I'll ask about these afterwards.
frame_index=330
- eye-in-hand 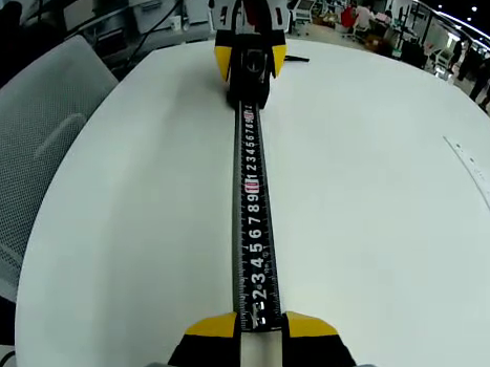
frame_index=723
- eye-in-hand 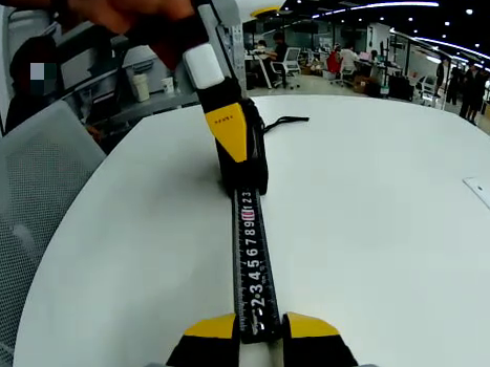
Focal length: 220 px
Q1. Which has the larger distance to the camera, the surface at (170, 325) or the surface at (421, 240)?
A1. the surface at (421, 240)

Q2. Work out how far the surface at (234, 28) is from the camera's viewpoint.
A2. 81.4cm

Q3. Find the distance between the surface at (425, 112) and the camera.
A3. 51.1cm

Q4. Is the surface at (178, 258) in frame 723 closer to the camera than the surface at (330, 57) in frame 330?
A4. yep

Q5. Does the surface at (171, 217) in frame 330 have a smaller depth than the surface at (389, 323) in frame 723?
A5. nope

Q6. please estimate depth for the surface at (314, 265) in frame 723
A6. 15.0cm

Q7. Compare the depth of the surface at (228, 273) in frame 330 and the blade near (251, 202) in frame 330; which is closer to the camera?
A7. the surface at (228, 273) in frame 330

